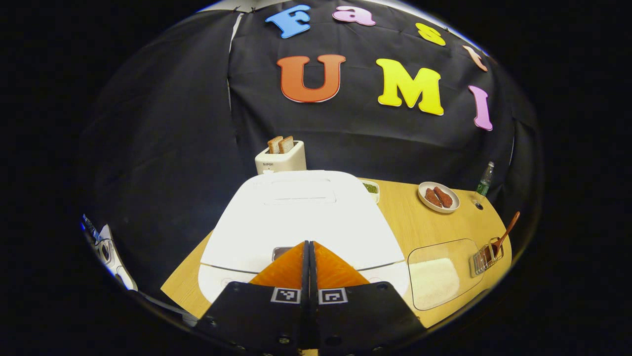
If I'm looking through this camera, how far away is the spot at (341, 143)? 64.7 centimetres
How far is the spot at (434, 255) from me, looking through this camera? 25.5 centimetres
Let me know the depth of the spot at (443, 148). 55.5 centimetres
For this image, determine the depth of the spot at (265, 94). 57.7 centimetres
